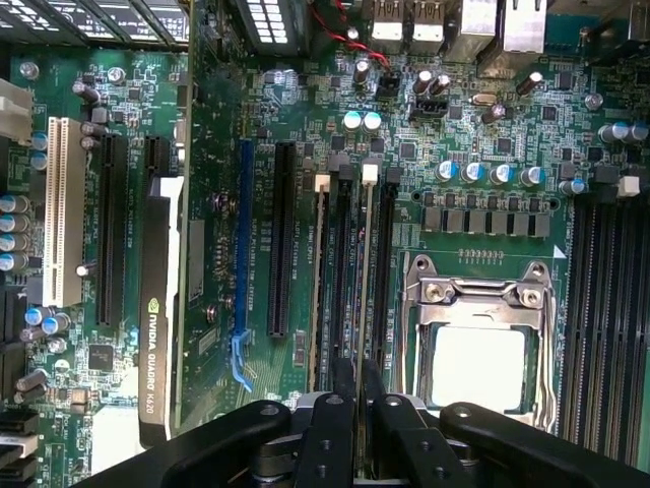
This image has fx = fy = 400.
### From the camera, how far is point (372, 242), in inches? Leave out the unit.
7.2

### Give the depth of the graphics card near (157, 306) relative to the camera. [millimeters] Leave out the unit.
124

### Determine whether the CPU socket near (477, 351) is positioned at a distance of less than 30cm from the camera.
yes

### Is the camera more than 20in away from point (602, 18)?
no

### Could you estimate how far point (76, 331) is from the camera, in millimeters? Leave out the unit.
194

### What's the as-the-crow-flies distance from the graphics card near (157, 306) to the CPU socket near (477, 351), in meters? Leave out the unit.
0.142

